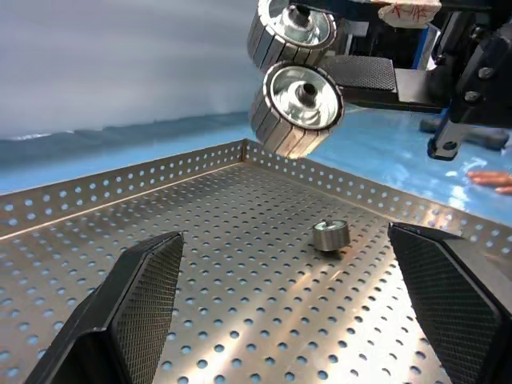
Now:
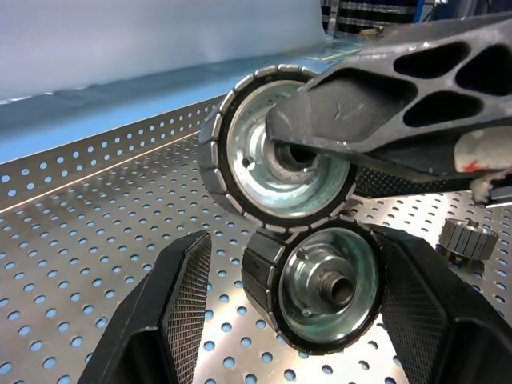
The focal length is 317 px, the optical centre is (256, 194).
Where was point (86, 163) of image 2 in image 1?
[86, 199]
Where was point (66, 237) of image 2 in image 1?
[58, 267]
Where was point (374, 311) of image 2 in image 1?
moved
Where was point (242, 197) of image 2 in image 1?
moved
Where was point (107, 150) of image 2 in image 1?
[108, 188]
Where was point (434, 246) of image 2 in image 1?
hidden
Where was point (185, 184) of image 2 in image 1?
[177, 224]
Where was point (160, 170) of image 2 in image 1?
[155, 210]
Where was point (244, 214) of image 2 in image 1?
moved
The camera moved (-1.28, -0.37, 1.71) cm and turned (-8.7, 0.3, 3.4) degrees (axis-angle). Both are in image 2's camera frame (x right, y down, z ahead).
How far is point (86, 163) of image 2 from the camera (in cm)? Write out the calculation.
Match in image 1: (86, 199)
Lens distortion: small
With the camera's turn undone = (86, 199) rotated by (8.7, -0.3, -3.4) degrees = (82, 161)
Parallax in x = 82 - 86 = -4 px, too small to triangulate
Depth by eye: about 31.6 cm
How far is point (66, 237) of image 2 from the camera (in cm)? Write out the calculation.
Match in image 1: (58, 267)
Lens distortion: small
With the camera's turn undone = (58, 267) rotated by (8.7, -0.3, -3.4) degrees = (64, 229)
Parallax in y = 229 - 237 = -8 px, too small to triangulate
Depth by eye: about 24.9 cm
